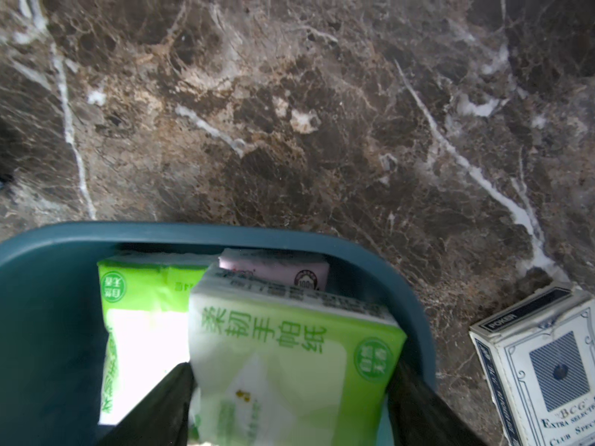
sensor-to-point (x=392, y=275) distance - 9 centimetres
estimated 3D distance, point (x=245, y=102) to point (x=479, y=131) - 14 centimetres
point (x=538, y=186) z distance from camera - 16 centimetres
distance between point (x=392, y=275) and point (x=111, y=19) - 17 centimetres
sensor-to-point (x=232, y=420) distance - 8 centimetres
